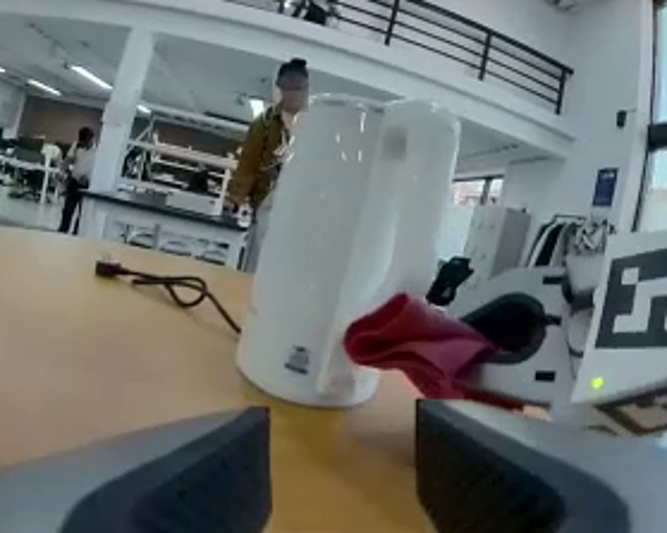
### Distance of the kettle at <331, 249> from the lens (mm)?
289 mm.

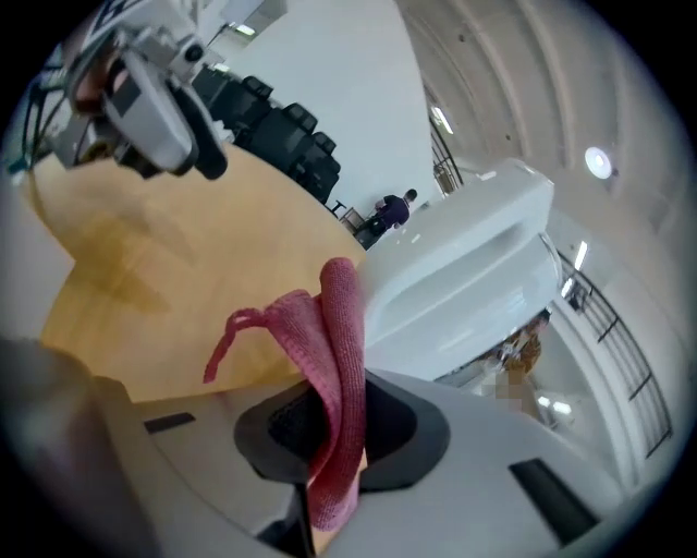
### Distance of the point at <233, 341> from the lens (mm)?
121 mm.

